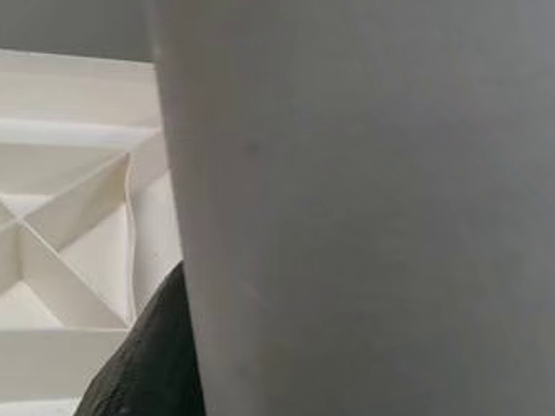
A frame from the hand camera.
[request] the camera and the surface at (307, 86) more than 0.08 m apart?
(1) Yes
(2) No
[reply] (2) No
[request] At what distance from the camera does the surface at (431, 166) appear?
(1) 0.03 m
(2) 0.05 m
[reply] (2) 0.05 m
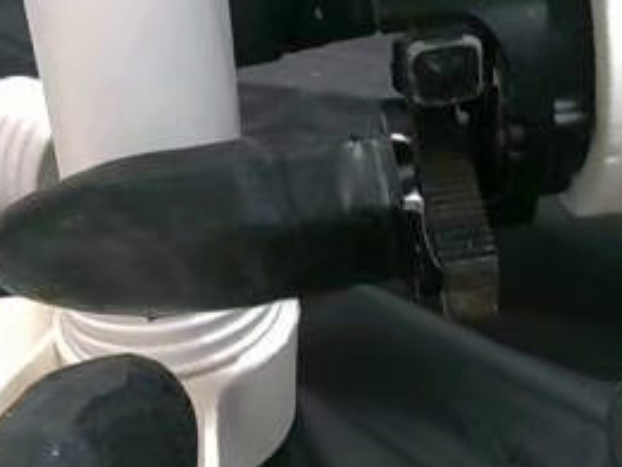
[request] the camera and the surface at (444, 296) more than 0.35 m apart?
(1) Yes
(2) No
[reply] (2) No
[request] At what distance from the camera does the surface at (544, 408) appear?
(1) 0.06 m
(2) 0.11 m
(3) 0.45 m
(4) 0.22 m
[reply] (4) 0.22 m
